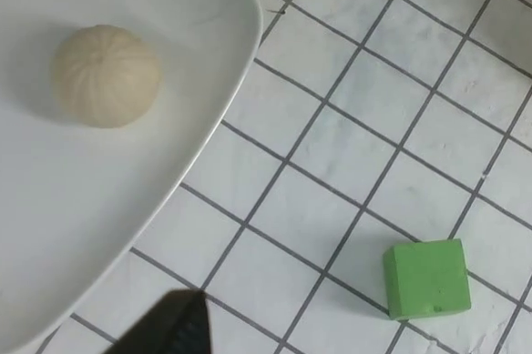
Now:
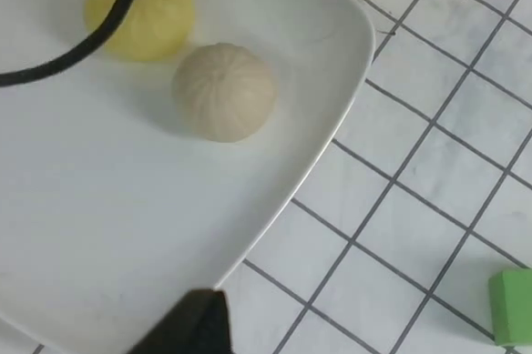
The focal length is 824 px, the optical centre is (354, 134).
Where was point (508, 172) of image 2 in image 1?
[401, 148]
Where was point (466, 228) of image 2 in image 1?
[360, 206]
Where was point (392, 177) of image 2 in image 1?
[284, 158]
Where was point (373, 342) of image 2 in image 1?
[267, 324]
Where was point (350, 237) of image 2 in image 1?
[243, 220]
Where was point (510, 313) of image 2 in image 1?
[402, 287]
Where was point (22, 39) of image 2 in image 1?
out of view
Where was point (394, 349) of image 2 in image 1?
[290, 330]
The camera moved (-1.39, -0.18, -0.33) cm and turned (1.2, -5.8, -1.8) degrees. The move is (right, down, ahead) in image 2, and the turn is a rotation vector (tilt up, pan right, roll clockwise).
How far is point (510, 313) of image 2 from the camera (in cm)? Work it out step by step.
Match in image 1: (402, 287)
Lens distortion: small
Corrected for the turn = (402, 287) rotated by (-1.2, 5.8, 1.8) degrees = (482, 309)
Shift in x = 482 − 510 = -28 px
Pixels from centre = 482 − 354 = 128 px
Depth = (focal length × move right − pixels from centre × move ahead) ÷ shift = (824 × (-1.39) − 128 × (-0.33)) ÷ (-28) = (-1145.36 − (-42.24)) ÷ (-28) = -1103.12 ÷ (-28) = 39.4 cm
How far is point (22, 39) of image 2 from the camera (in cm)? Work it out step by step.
Match in image 1: out of view, so can't triangulate
Depth ≈ 45.3 cm
